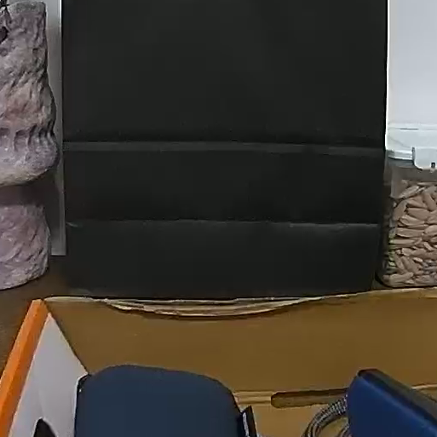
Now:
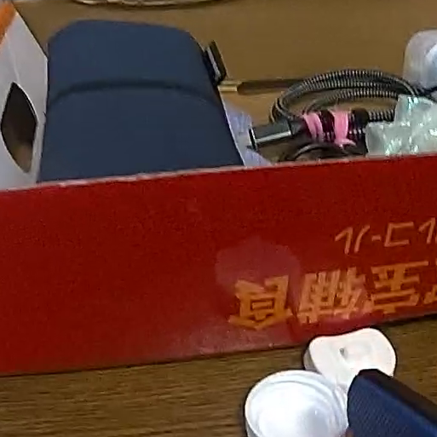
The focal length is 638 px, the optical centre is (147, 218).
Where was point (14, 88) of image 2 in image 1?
[40, 425]
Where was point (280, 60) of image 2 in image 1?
[318, 371]
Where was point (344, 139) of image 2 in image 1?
out of view
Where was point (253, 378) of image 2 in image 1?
out of view
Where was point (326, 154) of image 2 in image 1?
out of view
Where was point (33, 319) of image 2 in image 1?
out of view
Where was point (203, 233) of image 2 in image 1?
out of view
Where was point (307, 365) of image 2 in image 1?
out of view
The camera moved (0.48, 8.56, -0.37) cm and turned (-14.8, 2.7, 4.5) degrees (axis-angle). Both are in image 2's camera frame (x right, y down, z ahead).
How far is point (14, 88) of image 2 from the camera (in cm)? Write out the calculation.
Same point in image 1: (40, 425)
Lens distortion: too large to triangulate
Depth by eye: about 28.6 cm
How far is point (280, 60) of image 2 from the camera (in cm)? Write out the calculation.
Same point in image 1: (318, 371)
Lens distortion: too large to triangulate
Depth by eye: about 37.9 cm
